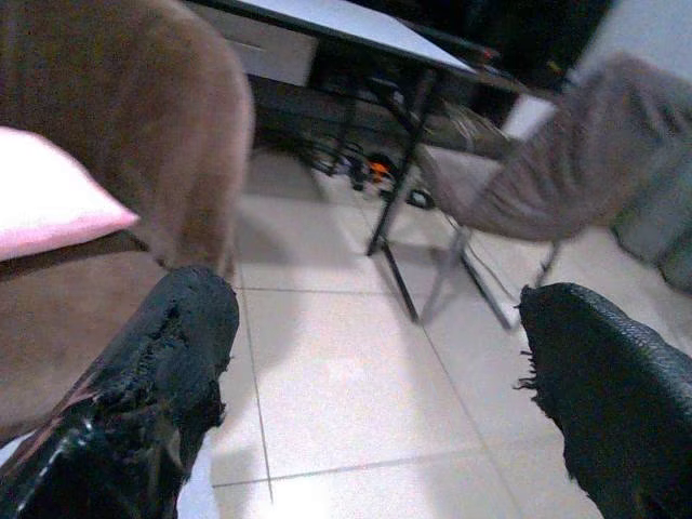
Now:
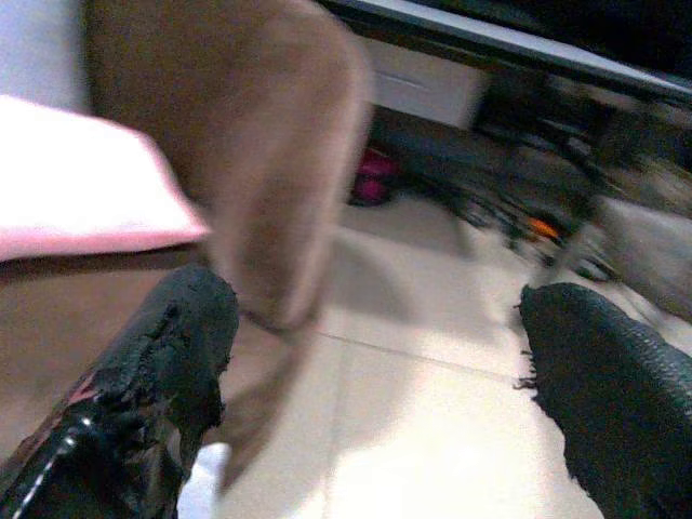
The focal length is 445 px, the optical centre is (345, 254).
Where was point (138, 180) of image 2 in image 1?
[66, 181]
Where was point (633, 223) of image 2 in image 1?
[443, 164]
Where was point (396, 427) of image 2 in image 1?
[295, 347]
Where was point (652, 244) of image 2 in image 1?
[456, 180]
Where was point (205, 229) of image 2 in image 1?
[137, 216]
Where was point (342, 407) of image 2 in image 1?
[249, 341]
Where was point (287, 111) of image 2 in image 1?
[194, 116]
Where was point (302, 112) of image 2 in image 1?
[208, 117]
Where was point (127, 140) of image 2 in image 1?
[31, 144]
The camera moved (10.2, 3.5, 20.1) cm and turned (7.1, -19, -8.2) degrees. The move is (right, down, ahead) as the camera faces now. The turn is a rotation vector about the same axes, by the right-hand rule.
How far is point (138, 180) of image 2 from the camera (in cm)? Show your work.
Match in image 1: (66, 181)
Lens distortion: small
Corrected for the turn = (66, 181) rotated by (-7.1, 19, 8.2) degrees = (251, 219)
Disparity in x = 251 − 138 = 113 px
Pixels from centre = 251 − 345 = -94 px
Depth = (focal length × move right − pixels from centre × move ahead) / disparity = (445 × 10.2 − (-94) × 20.1) / 113 = (4539 − (-1889.4)) / 113 = 6428.4 / 113 = 56.9 cm
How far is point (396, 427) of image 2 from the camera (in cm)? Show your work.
Match in image 1: (295, 347)
Lens distortion: small
Corrected for the turn = (295, 347) rotated by (-7.1, 19, 8.2) degrees = (427, 411)
Disparity in x = 427 − 396 = 31 px
Pixels from centre = 427 − 345 = 82 px
Depth = (focal length × move right − pixels from centre × move ahead) / disparity = (445 × 10.2 − 82 × 20.1) / 31 = (4539 − 1648.2) / 31 = 2890.8 / 31 = 93.3 cm
